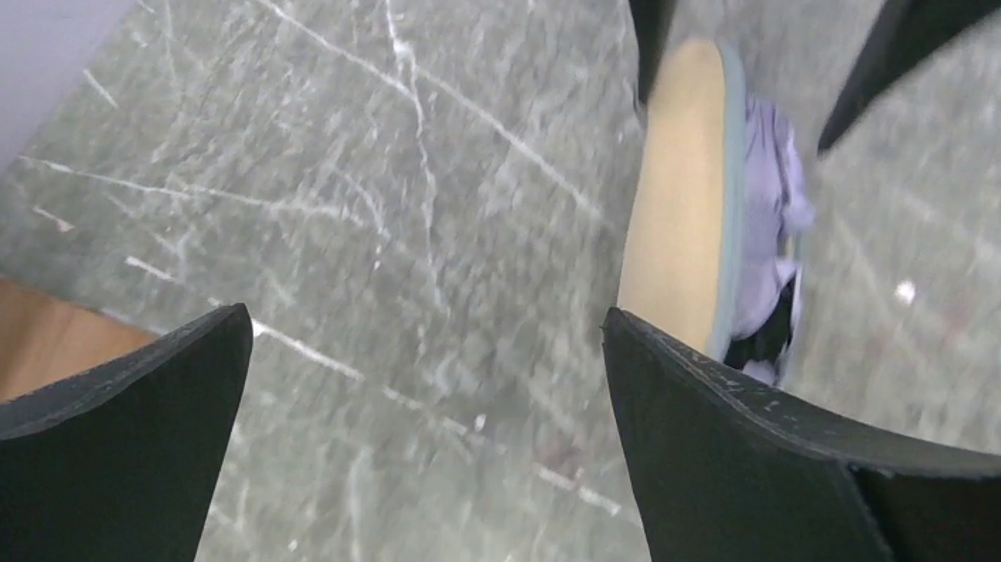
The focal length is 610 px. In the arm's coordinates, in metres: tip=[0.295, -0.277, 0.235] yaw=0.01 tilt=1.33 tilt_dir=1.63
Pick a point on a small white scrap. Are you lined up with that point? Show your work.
Small white scrap: pixel (904, 290)
Going straight down, the gripper lands at: (522, 441)
Offset right in the image ≈ 0.212 m
Offset up in the image ≈ 0.074 m
Image right, in the arm's axes = (cos(yaw), sin(yaw)) = (cos(0.01), sin(0.01)) = (1.000, 0.010)
Image up, in the arm's axes = (-sin(yaw), cos(yaw)) = (-0.010, 1.000)
Move = offset right * image right + offset up * image up = 0.212 * (1.000, 0.010) + 0.074 * (-0.010, 1.000) = (0.211, 0.076) m
Target = tip + move = (0.295, -0.277) + (0.211, 0.076) = (0.506, -0.201) m
Length of the move = sqrt(0.211^2 + 0.076^2) = 0.224 m
Lined up (within 0.02 m)? 0.224 >= 0.02, so no
